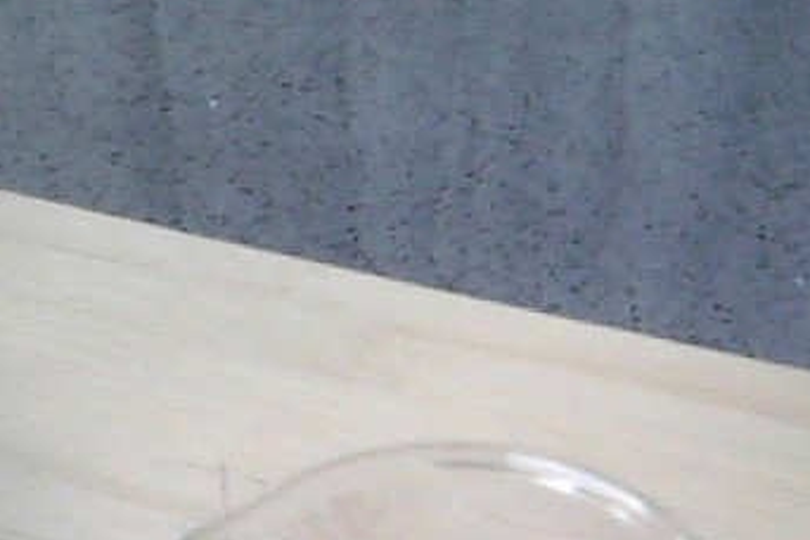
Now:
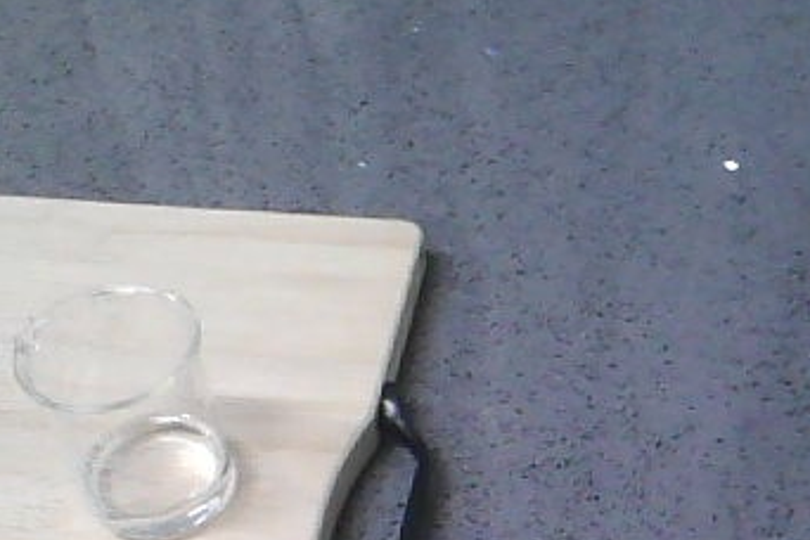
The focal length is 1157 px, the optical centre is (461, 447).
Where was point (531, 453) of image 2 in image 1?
out of view
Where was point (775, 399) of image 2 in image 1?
out of view
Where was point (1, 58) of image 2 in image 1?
[245, 48]
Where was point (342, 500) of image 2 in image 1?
out of view
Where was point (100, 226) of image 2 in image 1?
[368, 317]
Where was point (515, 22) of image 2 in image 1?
out of view
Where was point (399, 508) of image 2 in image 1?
out of view
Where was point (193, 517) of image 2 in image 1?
out of view
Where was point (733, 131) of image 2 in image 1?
out of view
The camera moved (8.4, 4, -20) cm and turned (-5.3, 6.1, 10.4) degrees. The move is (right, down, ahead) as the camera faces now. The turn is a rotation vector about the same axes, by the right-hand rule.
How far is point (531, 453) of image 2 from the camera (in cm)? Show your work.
Match in image 1: out of view, so can't triangulate
Estimated depth ≈ 37.9 cm
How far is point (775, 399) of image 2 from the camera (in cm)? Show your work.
Match in image 1: out of view, so can't triangulate
Estimated depth ≈ 38.9 cm
